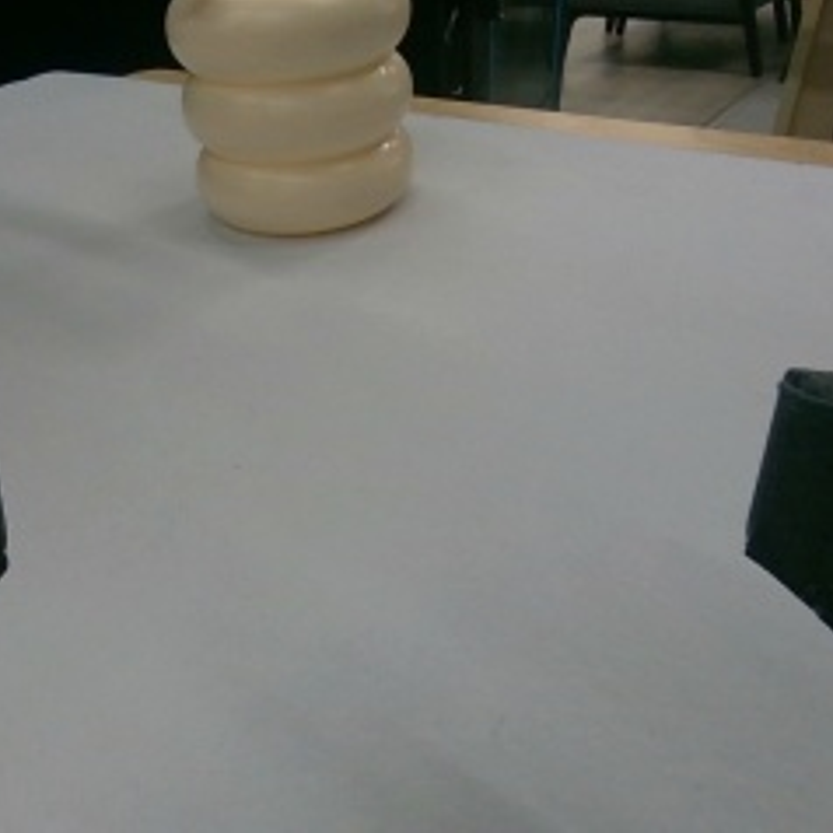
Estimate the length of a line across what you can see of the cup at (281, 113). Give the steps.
Physical size ≈ 9.6 cm
Endpoints: (183, 113), (407, 113)
Apparent size = 407 - 183 = 224 px
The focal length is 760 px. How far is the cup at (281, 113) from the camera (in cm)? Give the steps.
Distance from the camera = focal length × physical size / apparent size = 760 × 9.6 / 224 = 32.6 cm
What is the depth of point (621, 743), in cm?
14.1
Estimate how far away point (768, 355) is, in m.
0.234
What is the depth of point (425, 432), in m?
0.221
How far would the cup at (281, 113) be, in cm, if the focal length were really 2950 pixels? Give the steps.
Distance from the camera = focal length × physical size / apparent size = 2950 × 9.6 / 224 = 126.4 cm
